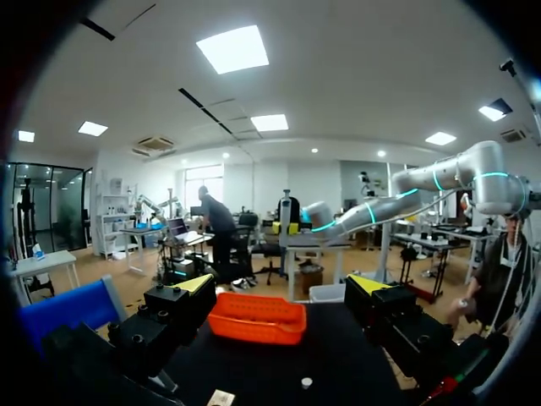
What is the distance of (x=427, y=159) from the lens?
12.630 ft

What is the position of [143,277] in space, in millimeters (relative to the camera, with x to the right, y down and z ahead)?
(-2195, 1069, 2143)

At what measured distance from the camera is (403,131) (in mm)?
2717

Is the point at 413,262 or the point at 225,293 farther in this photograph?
the point at 413,262

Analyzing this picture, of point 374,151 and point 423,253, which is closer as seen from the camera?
point 423,253

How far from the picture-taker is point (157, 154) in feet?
12.737

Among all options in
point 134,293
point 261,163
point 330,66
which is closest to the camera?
point 330,66

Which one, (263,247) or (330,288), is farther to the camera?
(263,247)

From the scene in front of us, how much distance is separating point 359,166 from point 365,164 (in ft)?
0.732

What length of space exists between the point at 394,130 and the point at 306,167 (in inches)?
112.28

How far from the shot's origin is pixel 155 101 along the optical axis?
1694 mm

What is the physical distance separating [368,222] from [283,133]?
3.339 m

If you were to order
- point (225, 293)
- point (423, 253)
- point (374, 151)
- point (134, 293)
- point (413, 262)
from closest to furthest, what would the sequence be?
point (225, 293), point (134, 293), point (413, 262), point (423, 253), point (374, 151)

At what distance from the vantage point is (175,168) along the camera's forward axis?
536.3cm

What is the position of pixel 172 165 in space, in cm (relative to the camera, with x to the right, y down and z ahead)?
(-340.7, -148.8, 490.4)

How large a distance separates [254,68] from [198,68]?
0.624 m

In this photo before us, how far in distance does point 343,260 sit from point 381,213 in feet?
10.473

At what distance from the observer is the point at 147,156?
152.83 inches

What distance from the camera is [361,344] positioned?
367 mm

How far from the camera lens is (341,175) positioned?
5.144 metres

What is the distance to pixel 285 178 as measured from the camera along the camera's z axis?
5.251 meters

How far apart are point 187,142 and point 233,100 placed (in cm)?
201.4

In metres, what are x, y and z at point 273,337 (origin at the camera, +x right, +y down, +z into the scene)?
(-0.015, 0.339, 0.400)
